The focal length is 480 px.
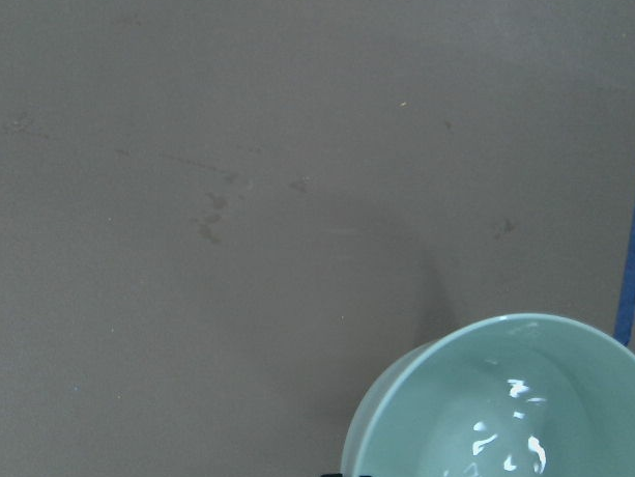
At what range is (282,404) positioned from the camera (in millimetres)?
227

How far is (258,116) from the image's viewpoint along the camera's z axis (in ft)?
0.727

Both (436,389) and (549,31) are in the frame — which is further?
(549,31)

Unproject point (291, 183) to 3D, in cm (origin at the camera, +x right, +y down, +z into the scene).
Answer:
(-1.2, -2.6, 22.5)

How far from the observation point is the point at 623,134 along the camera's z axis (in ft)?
0.823

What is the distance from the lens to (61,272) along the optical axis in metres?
0.210

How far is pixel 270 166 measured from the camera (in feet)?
0.732

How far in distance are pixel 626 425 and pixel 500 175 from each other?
0.397 feet

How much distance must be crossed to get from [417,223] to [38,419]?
19.5 cm

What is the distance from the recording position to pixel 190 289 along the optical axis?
219 millimetres

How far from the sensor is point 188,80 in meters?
0.216

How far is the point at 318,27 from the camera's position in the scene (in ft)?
0.737

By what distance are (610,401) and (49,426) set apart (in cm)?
23.4

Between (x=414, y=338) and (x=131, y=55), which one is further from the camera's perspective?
(x=414, y=338)

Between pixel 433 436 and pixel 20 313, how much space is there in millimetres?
186

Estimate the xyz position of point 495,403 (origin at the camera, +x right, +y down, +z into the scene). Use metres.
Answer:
(0.076, 0.070, 0.204)

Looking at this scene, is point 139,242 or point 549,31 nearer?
point 139,242

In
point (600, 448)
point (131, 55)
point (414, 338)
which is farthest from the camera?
point (414, 338)

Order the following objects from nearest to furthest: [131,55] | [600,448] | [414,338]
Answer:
[600,448]
[131,55]
[414,338]

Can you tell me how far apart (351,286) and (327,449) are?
79mm

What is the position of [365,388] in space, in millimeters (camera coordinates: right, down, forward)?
(23, 73, 233)

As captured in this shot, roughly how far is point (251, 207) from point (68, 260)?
3.28 inches

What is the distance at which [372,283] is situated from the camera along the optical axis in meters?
0.232
